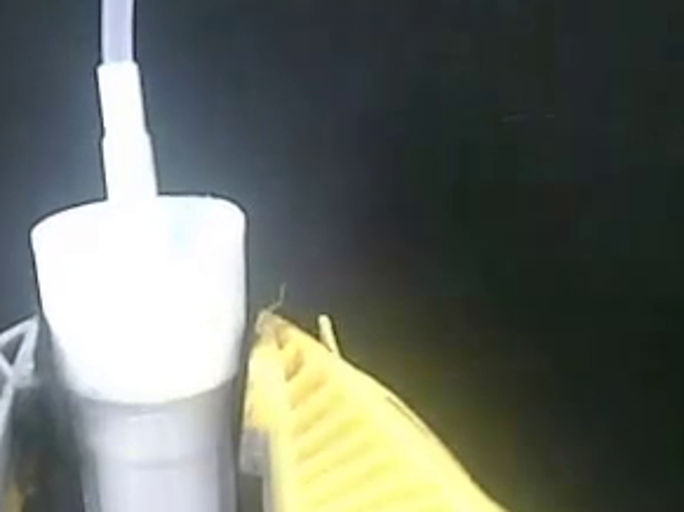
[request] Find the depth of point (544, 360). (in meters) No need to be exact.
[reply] 0.20 meters
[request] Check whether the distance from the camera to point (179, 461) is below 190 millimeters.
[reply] Yes
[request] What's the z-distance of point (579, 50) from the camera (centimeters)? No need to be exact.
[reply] 20 centimeters
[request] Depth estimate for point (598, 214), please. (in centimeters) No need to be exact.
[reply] 20 centimeters
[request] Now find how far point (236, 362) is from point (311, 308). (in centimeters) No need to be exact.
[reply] 7 centimeters
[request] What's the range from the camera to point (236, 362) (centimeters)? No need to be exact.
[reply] 13 centimeters
